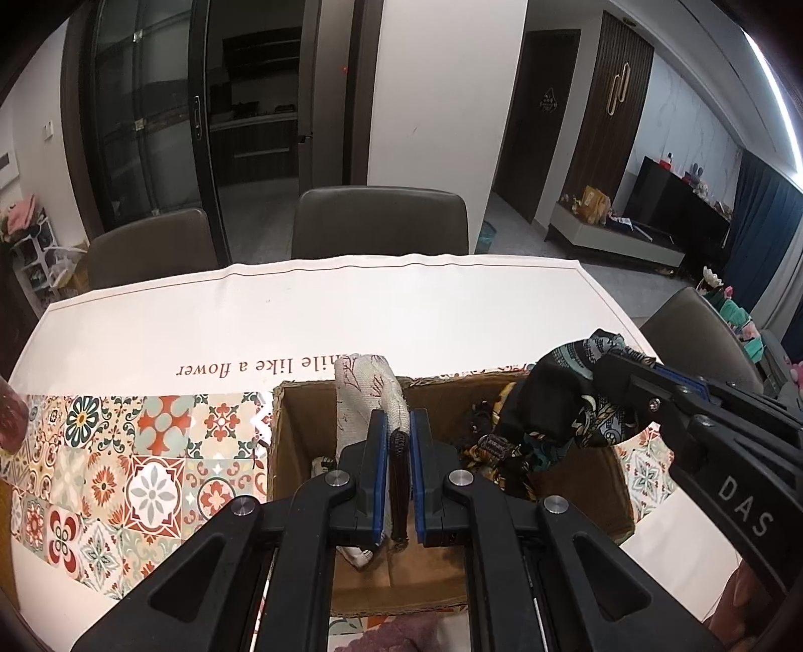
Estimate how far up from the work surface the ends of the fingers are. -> The tips are 20 centimeters up.
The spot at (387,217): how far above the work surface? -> Its height is 6 centimeters.
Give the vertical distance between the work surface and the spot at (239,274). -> Its height is 0 centimeters.
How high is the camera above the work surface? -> The camera is at 32 centimeters.
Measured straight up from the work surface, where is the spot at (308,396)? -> Its height is 14 centimeters.
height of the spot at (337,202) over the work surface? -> It's 9 centimeters up.
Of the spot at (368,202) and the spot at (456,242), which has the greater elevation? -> It's the spot at (368,202).
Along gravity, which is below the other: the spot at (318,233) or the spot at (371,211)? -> The spot at (318,233) is lower.
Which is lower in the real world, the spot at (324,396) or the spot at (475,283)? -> It's the spot at (475,283).
